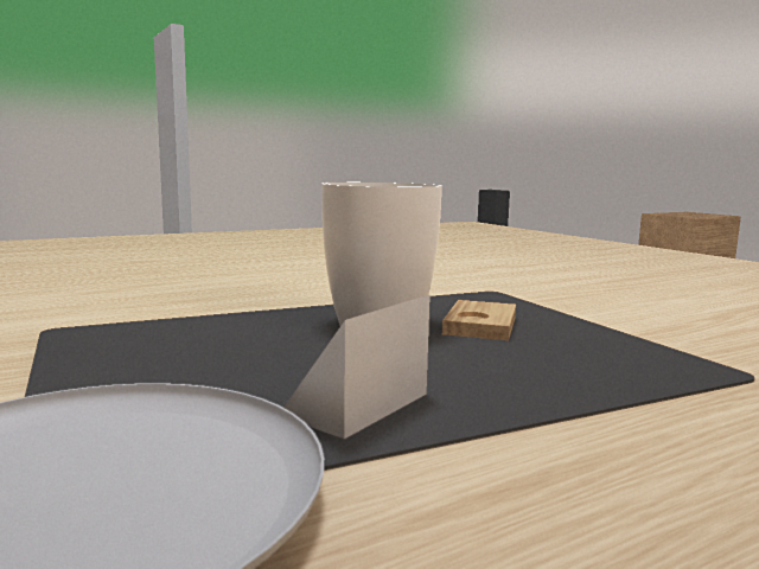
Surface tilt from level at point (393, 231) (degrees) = 87
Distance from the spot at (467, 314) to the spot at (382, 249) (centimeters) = 10
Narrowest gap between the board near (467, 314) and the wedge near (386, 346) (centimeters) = 11
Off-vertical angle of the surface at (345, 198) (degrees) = 0
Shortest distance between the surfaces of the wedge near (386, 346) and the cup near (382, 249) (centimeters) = 9
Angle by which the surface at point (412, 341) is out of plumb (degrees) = 0
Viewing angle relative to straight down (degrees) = 79
